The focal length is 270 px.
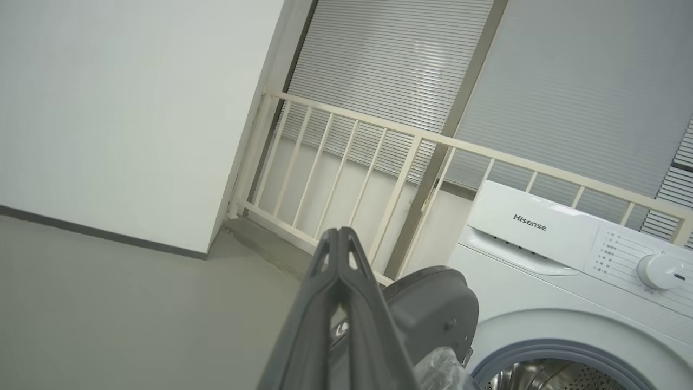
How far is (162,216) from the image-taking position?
3.950ft

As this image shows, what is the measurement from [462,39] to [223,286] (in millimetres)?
1516

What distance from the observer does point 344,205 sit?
1.368m

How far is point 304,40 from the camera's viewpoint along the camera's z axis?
1526mm

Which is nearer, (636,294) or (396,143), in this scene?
(636,294)

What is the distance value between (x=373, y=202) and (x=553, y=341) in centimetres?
93.4

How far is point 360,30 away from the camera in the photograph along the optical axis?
1.387m

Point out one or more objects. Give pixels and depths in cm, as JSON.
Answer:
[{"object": "door", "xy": [438, 308], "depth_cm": 24.1}, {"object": "railing", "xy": [344, 157], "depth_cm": 132.5}, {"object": "washing machine", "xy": [542, 271], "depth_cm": 41.4}]

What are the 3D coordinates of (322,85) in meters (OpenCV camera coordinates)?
(-0.129, -0.573, 1.467)

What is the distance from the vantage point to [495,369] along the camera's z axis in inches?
17.70

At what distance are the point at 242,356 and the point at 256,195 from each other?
91.4cm

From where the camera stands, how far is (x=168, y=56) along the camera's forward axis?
1.058 meters

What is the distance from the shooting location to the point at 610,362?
377 mm

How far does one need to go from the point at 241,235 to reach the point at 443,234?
110.1 cm

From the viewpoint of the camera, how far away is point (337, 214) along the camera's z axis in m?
1.380

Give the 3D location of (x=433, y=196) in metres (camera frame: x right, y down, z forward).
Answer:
(0.387, 0.036, 1.167)

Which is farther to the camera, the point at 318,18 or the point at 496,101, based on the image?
the point at 318,18
